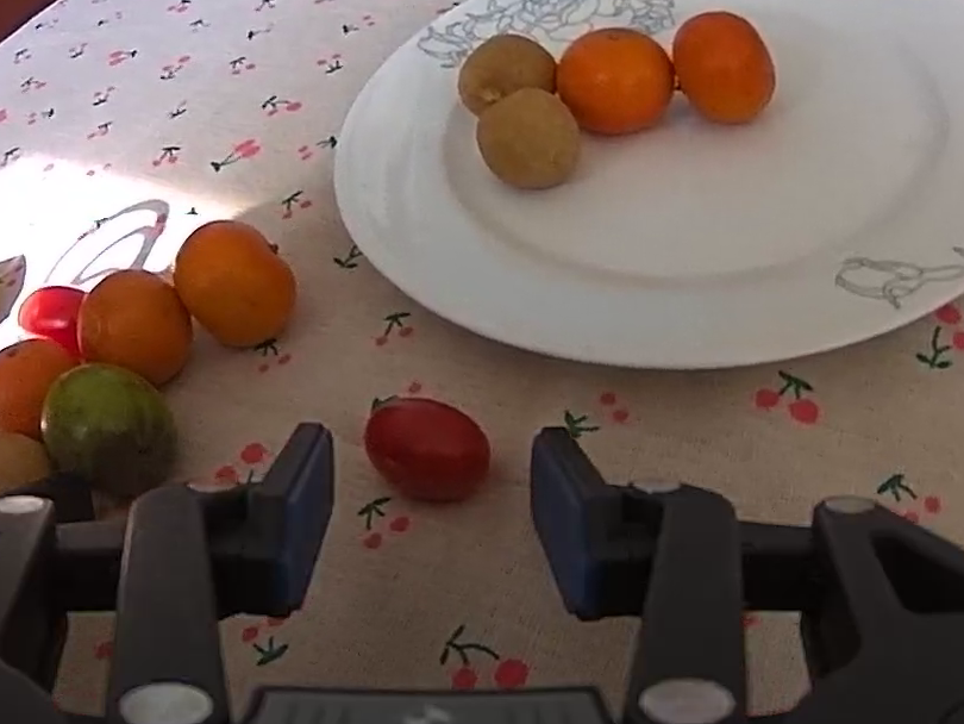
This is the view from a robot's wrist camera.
Answer right or left: where is the white plate at (896, 164) relative to the small red tomato at (433, 455) in the photo? right
With an aperture of 2 inches, is the gripper too narrow for the small red tomato at (433, 455)? Reply YES or NO. NO
Which way in the image, up or down, should the robot move the white plate at (896, 164) to put it at the small red tomato at (433, 455)? down
